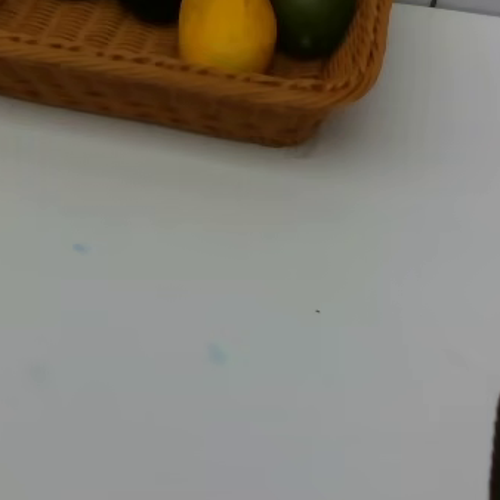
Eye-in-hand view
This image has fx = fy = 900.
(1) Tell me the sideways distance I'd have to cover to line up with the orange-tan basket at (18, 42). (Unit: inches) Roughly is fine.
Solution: I'd say 3 inches to the left.
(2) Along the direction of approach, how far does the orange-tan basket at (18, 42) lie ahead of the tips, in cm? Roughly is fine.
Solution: That'd be 44 centimetres.
